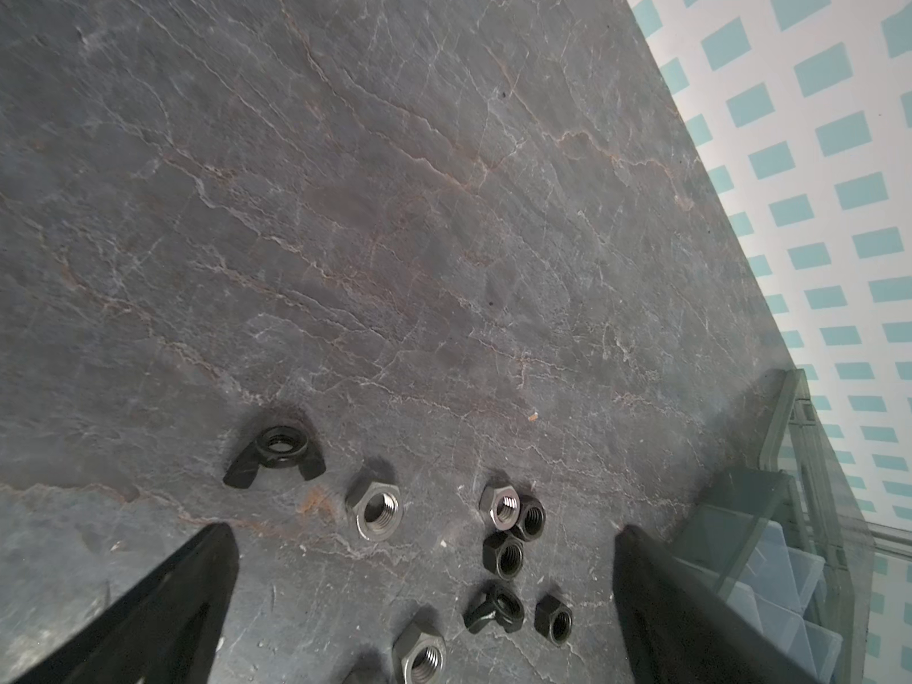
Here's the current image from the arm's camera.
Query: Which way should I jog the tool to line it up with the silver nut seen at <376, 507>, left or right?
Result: Left
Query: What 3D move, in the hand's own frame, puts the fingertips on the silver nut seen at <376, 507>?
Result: 2.0 cm left, then 6.4 cm down, then 6.6 cm forward
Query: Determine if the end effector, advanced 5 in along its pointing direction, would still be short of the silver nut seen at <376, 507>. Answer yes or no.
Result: No
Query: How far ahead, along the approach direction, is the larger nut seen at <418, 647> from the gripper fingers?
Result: 3.5 cm
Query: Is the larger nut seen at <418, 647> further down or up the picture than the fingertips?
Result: Down
